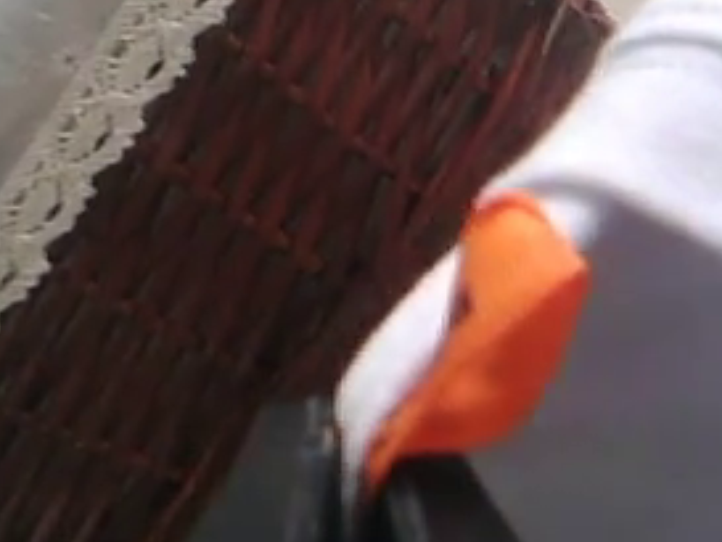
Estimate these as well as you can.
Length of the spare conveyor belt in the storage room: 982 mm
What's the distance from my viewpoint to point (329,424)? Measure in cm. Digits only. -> 11.1
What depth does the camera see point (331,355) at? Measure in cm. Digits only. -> 43.4
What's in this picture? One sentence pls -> A gripper is holding white fabric with an orange part, next to a dark brown woven wicker surface with lacy trim along its edge.
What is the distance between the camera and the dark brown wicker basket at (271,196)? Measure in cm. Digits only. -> 38.6
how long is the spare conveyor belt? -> The spare conveyor belt is 982 mm long.
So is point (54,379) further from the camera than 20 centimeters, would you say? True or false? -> true
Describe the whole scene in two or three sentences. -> Dark reddish-brown wicker runs diagonally across the left and middle of the view, with a pale lacy edging at the upper left. On the right, white cloth with an orange section hangs close to the camera. Dark gripper jaws at the bottom appear to be pinching the cloth, and the image is fairly blurry.
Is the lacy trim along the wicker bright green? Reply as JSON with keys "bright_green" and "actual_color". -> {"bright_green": false, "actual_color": "beige"}
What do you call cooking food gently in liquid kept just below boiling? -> Simmering
